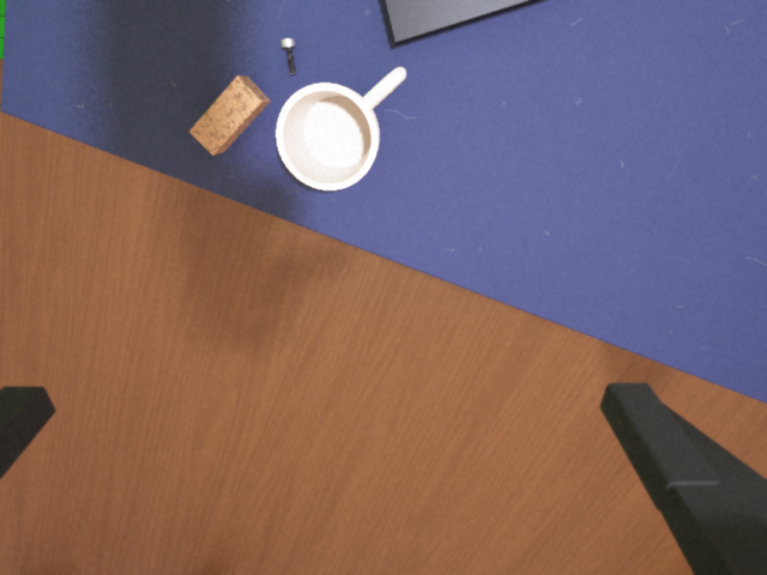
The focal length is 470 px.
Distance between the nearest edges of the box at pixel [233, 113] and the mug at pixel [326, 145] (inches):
1.0
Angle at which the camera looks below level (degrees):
67
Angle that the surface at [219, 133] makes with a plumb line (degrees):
89
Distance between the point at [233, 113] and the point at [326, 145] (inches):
3.1
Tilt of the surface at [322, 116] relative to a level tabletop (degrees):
0
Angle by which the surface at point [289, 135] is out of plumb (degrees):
2
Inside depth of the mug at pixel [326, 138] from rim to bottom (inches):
2.2
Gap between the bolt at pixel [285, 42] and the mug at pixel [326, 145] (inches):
0.9
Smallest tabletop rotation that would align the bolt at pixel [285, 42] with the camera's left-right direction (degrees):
84
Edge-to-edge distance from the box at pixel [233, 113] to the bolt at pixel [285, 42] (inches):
1.1
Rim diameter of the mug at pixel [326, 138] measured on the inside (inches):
2.6
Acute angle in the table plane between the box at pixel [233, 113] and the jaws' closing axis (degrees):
42
